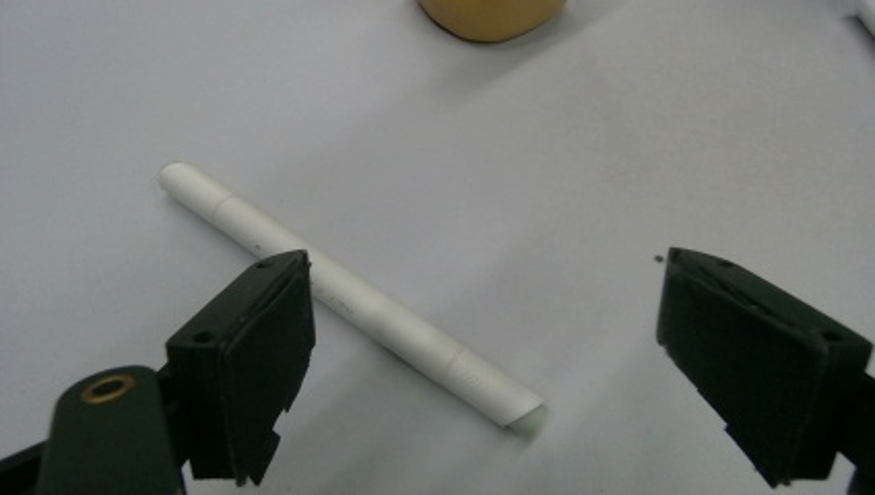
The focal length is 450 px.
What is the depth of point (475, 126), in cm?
18.9
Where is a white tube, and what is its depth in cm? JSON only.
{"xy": [424, 345], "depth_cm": 12.7}
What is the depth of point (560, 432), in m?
0.128
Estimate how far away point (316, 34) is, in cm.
21.2
